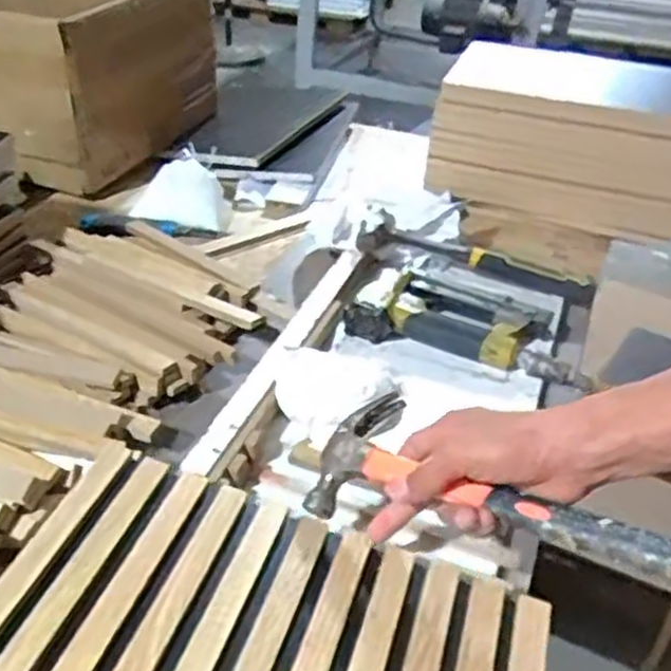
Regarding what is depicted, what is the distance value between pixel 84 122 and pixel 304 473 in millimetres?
693

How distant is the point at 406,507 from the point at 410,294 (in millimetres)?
362

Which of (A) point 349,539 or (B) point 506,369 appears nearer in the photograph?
(A) point 349,539

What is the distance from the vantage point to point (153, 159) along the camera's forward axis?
125.1 centimetres

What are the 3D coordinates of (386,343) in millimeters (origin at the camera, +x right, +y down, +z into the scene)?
(51, 10, 821)

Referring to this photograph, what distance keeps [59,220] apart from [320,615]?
756 mm

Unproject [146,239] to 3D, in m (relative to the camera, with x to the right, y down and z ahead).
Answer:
(-0.244, -0.123, 0.988)

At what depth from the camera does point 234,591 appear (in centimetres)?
49.1

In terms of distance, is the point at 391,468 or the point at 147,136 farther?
the point at 147,136

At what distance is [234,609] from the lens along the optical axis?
1.576 ft

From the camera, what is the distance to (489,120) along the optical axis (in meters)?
1.106

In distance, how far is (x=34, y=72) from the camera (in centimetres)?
97.4

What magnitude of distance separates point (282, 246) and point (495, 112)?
34.6 centimetres

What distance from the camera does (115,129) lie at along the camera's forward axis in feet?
3.785

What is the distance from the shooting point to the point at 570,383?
78.5 cm

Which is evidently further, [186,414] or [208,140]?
[208,140]

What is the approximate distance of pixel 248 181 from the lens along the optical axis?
1.160 m

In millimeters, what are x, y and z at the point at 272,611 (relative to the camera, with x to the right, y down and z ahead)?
(-41, 178, 485)

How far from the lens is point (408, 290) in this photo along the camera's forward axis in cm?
86.0

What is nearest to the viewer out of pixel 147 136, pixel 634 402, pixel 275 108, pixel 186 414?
pixel 634 402

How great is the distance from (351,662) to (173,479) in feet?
0.624

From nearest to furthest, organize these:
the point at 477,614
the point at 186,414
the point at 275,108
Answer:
the point at 477,614, the point at 186,414, the point at 275,108

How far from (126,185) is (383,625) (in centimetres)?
81.6
